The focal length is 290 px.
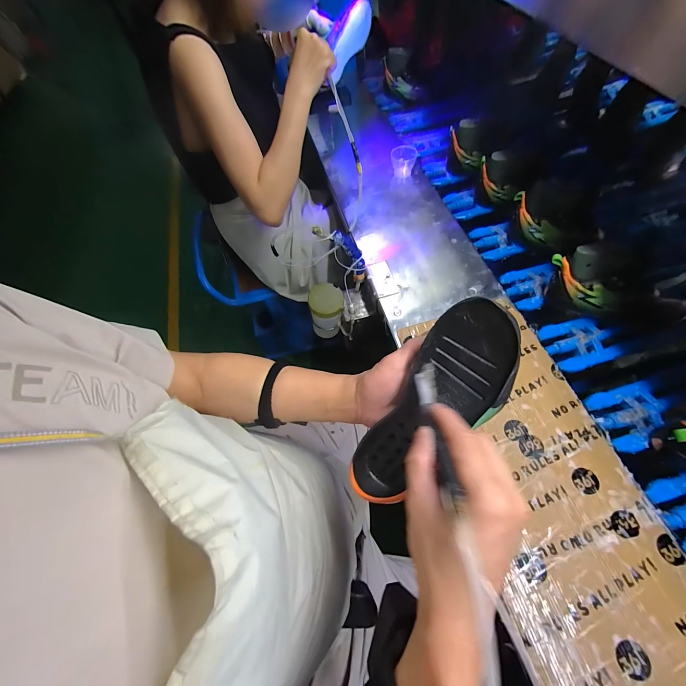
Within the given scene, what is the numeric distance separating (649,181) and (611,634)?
3.104ft

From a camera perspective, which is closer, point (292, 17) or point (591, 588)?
point (591, 588)

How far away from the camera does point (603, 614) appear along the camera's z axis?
35.0 cm

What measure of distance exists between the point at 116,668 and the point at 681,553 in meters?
0.600

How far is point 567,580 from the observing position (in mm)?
367

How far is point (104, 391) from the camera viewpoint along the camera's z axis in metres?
0.227

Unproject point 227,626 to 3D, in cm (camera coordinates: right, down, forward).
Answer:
(-6.4, 15.6, 16.1)

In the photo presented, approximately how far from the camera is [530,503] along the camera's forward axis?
40.5 cm

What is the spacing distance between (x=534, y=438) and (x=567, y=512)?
0.322 feet

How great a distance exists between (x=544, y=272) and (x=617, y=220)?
0.697 feet

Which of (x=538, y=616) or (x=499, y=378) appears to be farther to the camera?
(x=538, y=616)

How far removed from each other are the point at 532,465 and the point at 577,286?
1.116ft

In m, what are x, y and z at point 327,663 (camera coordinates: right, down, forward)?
(-0.021, 0.425, 0.386)

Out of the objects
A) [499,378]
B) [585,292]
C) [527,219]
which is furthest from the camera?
[527,219]

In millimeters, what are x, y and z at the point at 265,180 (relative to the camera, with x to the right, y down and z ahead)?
(-151, -317, 570)

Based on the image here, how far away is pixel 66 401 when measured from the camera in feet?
0.648

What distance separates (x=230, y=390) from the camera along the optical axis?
15.15 inches

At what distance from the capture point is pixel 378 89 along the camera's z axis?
42.67 inches

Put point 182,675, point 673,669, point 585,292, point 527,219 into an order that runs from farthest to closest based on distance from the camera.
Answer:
point 527,219 → point 585,292 → point 673,669 → point 182,675

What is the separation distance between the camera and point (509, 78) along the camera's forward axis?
3.715 feet

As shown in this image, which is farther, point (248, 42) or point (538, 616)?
point (248, 42)

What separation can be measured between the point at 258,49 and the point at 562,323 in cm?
79.7

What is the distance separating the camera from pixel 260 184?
0.571m
